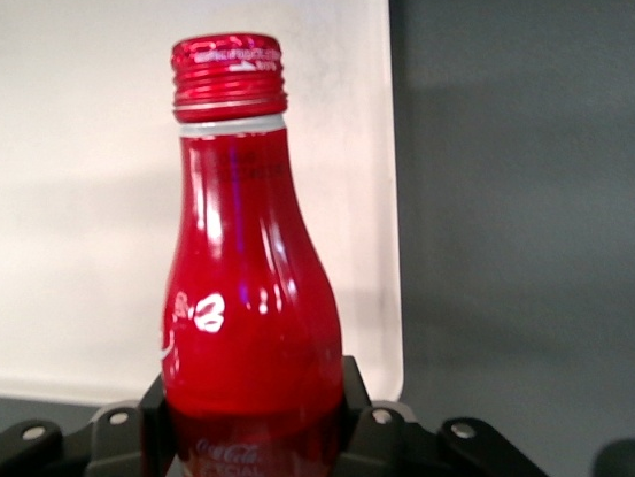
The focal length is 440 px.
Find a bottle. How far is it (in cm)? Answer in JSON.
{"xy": [250, 355], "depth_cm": 10.4}
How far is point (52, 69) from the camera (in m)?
0.245
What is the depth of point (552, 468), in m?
0.232
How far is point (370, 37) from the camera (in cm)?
20.4
